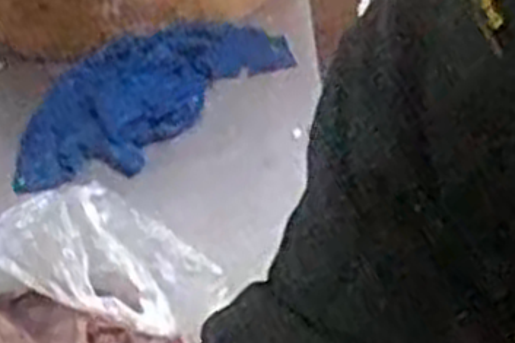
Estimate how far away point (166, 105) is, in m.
0.917
